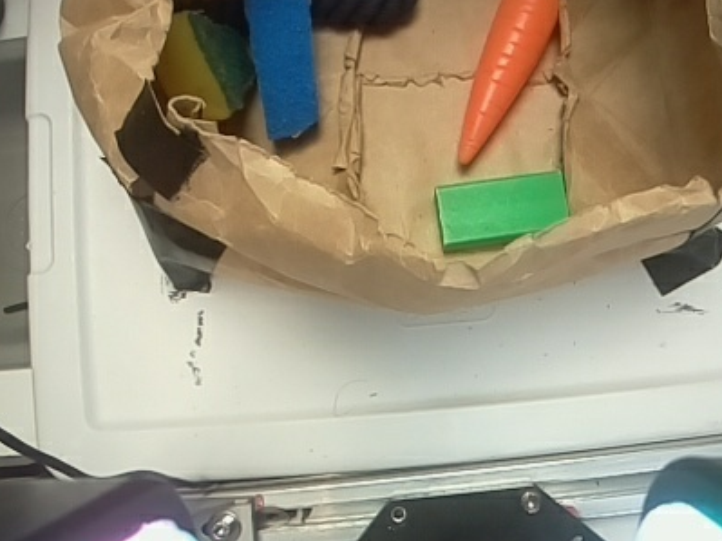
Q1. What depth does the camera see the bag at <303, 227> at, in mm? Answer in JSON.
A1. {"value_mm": 176}

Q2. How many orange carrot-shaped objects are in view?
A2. There is one orange carrot-shaped object.

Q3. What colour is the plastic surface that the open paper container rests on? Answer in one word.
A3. White

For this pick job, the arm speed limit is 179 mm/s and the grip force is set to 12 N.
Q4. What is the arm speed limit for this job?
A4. 179 mm/s

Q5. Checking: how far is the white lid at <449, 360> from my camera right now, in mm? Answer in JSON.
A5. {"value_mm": 289}

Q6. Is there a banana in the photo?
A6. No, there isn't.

